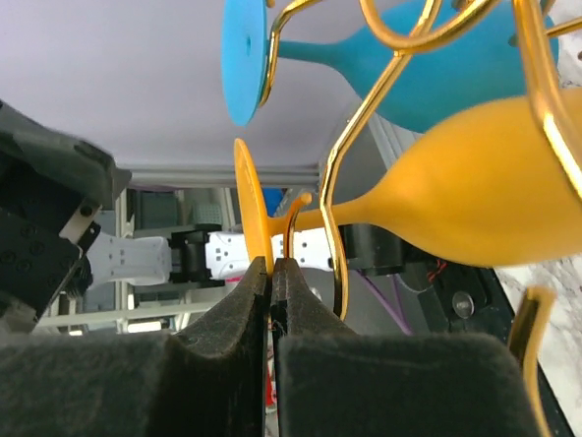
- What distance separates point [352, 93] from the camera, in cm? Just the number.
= 63.8
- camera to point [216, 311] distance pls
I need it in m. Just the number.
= 0.092
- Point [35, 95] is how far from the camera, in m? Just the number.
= 0.522
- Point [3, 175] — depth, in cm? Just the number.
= 18.7
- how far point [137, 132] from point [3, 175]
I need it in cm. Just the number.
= 45.1
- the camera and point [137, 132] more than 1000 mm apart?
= nope
